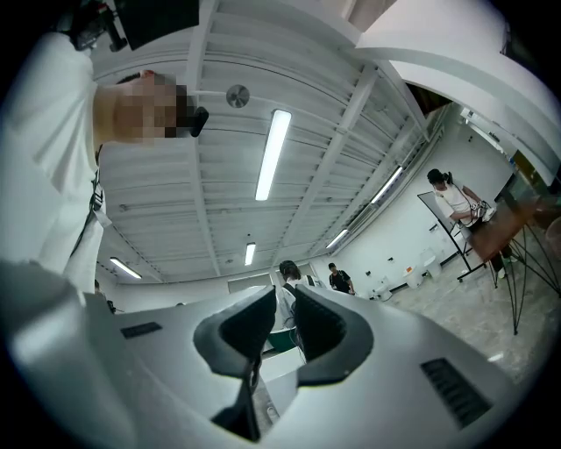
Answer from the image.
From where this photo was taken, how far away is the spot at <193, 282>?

400.3 centimetres

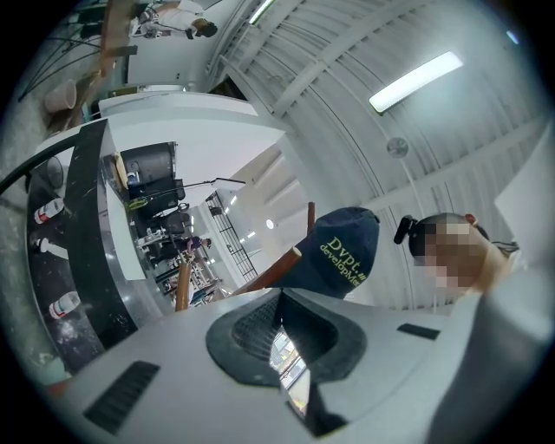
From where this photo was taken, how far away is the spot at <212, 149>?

189.7 centimetres

